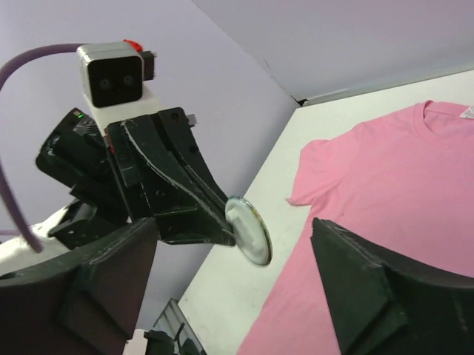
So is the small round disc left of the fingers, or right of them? Right.
